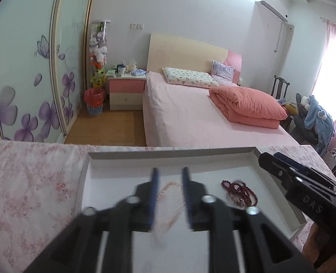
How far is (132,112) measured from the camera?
177.1 centimetres

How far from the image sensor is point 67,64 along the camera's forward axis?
1073 millimetres

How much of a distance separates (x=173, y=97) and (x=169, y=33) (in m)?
1.074

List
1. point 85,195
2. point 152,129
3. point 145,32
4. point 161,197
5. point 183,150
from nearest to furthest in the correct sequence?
point 85,195 → point 161,197 → point 183,150 → point 152,129 → point 145,32

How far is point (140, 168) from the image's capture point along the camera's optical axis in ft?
0.710

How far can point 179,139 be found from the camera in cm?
80.6

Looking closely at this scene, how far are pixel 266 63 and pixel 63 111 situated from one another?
127.61 inches

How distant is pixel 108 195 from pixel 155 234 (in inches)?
3.21

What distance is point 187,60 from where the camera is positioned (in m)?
1.795

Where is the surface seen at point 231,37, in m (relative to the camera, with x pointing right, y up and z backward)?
(0.981, 1.540, -1.683)

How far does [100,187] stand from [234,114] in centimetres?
111.0

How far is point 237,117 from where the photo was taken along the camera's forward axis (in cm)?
106.1

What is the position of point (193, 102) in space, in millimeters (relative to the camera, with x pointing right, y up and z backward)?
(222, 294, -1232)

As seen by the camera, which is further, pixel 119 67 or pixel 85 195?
pixel 119 67

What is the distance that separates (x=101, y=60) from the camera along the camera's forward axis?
4.738 ft

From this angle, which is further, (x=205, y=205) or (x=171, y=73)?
(x=171, y=73)

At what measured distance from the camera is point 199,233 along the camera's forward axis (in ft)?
0.497

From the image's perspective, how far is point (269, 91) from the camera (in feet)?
7.727

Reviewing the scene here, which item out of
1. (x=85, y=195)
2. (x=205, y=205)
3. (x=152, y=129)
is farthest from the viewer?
(x=152, y=129)

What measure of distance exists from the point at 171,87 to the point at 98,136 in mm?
896

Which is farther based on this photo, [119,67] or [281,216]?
[119,67]

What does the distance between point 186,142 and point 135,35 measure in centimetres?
160.1

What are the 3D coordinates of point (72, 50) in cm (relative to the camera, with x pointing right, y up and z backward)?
(-102.9, 92.2, -109.4)
